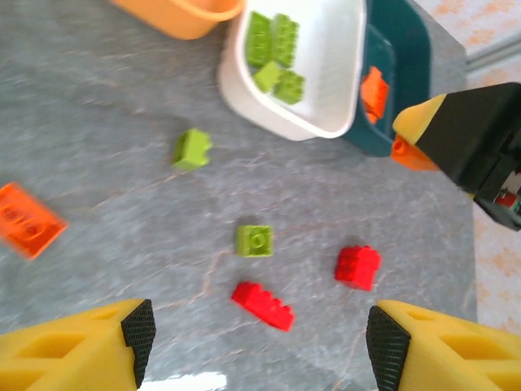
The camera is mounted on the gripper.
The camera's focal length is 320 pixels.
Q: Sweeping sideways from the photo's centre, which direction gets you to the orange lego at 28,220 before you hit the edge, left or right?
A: left
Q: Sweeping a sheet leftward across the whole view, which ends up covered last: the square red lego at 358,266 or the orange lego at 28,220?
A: the orange lego
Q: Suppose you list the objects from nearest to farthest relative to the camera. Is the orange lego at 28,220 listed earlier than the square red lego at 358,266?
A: yes
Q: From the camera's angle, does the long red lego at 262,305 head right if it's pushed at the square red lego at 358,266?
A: yes
